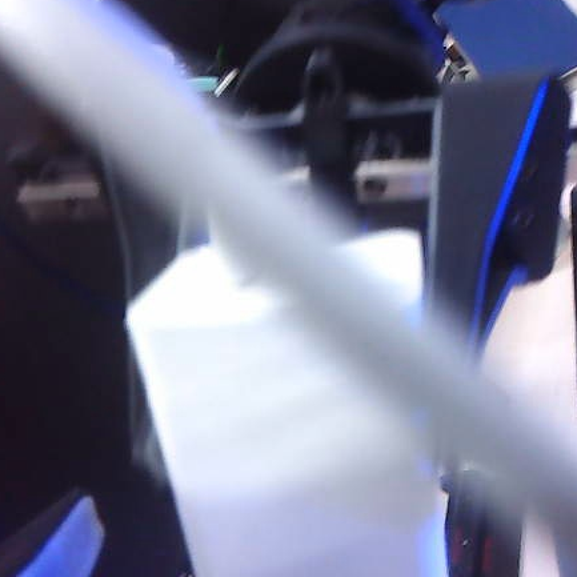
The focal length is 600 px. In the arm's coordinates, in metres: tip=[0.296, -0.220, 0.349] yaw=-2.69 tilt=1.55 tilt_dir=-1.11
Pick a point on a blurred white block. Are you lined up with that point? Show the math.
Blurred white block: pixel (289, 404)
Going straight down, the gripper lands at: (320, 500)
Offset right in the picture ≈ 0.009 m, ignoring height (the point only appears left of the landing spot because of the viewpoint)
Offset up in the picture ≈ 0.002 m
Picture right, in the arm's axes = (cos(yaw), sin(yaw)) = (cos(-2.69), sin(-2.69)) = (-0.900, -0.436)
Picture up, in the arm's axes = (-sin(yaw), cos(yaw)) = (0.436, -0.900)
Move = offset right × picture right + offset up × picture up = 0.009 × (-0.900, -0.436) + 0.002 × (0.436, -0.900) = (-0.007, -0.006) m
Target = tip + move = (0.296, -0.220) + (-0.007, -0.006) = (0.289, -0.226) m
Distance to move = √((-0.007)² + (-0.006)²) = 0.009 m
Lined up (within 0.02 m)? 0.009 < 0.02, so yes
